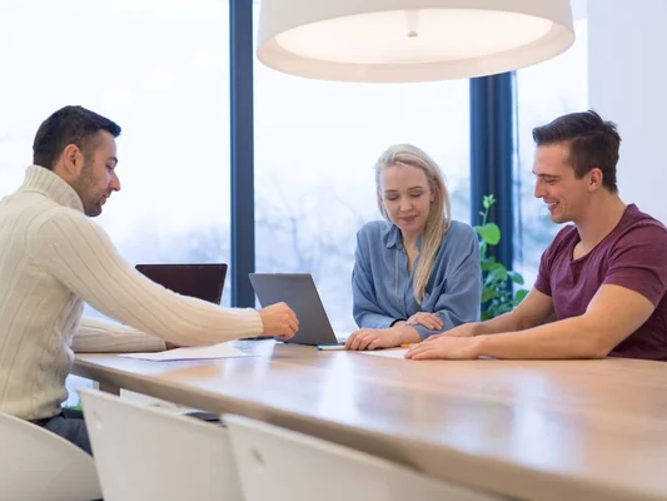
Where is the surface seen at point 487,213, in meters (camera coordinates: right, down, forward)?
(0.97, -0.23, 5.47)

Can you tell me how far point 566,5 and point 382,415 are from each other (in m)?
1.10

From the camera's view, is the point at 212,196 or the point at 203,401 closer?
the point at 203,401

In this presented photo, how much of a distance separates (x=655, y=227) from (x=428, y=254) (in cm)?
85

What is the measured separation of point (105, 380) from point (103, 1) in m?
2.66

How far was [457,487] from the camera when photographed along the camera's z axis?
3.12ft

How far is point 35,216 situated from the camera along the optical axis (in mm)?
1998

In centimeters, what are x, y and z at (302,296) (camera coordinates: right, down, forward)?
(-9, 13, 249)

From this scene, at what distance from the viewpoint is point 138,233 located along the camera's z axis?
426 centimetres

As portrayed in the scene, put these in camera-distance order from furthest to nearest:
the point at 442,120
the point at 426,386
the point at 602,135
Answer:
the point at 442,120 > the point at 602,135 > the point at 426,386

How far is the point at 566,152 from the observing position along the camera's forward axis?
241 cm

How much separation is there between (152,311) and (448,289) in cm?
112

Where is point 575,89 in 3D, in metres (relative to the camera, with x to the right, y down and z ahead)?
(1.41, -0.94, 5.07)

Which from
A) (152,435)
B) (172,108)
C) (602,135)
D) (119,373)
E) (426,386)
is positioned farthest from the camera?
(172,108)

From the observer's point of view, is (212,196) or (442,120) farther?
(442,120)

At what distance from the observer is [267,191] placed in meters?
4.66

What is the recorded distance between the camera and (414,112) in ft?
17.2

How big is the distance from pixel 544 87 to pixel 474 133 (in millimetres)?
518

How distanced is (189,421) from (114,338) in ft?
3.96

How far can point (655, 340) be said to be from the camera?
7.50 feet

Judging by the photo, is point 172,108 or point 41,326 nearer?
point 41,326

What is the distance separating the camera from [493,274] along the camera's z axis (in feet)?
17.0

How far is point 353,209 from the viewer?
16.4 feet
